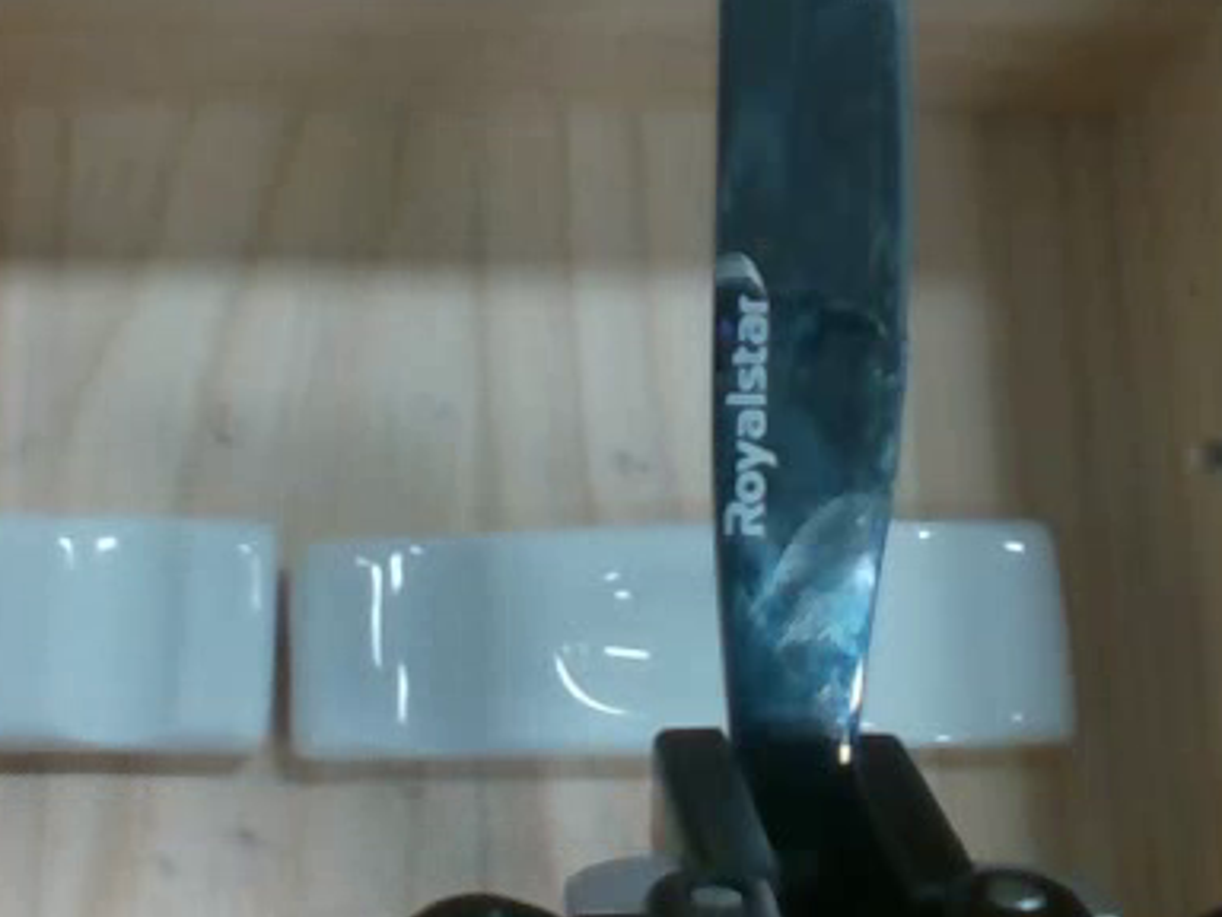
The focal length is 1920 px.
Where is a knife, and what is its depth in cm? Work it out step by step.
Position in the image: (813, 62)
Edges: (717, 280), (905, 280)
Apparent size = 905 - 717 = 188 px
Actual size ~ 1.6 cm
Depth = focal length * actual size / apparent size = 1920 * 1.6 / 188 = 16.3 cm
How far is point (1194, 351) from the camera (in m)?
0.28
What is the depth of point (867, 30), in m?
0.17
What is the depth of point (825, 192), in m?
0.17
